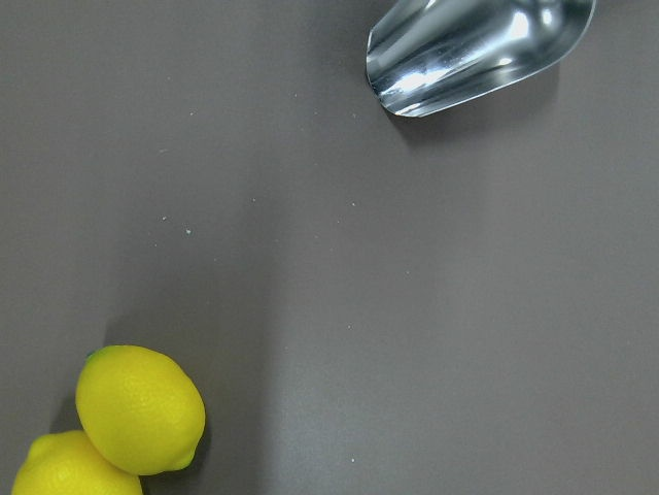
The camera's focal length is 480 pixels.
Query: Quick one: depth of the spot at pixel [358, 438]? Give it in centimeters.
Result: 33.3 cm.
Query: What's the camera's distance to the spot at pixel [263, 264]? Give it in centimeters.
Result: 33.3 cm.
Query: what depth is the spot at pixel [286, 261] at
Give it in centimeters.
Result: 33.3 cm.
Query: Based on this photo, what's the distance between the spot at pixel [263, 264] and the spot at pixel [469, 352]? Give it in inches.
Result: 6.2 in.
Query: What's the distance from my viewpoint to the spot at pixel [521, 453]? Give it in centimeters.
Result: 33.2 cm.
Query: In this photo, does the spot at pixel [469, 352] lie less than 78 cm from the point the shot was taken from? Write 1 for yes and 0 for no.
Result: 1
